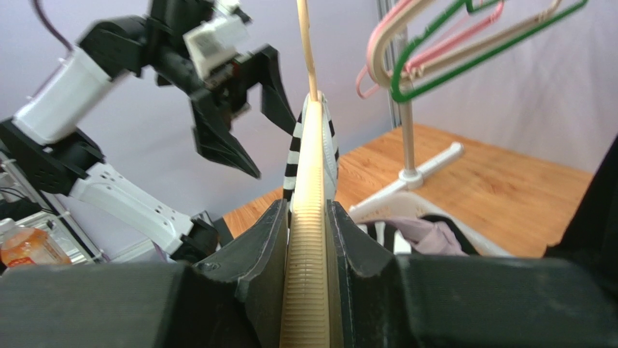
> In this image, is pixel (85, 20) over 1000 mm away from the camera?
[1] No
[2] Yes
[1]
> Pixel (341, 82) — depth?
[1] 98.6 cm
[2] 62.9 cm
[1]
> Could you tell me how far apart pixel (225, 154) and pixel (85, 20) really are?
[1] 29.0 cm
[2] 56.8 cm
[2]
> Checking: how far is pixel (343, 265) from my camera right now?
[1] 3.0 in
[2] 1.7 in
[1]
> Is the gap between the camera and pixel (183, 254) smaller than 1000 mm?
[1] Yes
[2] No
[1]
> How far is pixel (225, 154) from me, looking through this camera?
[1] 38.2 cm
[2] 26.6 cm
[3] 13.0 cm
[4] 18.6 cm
[1]
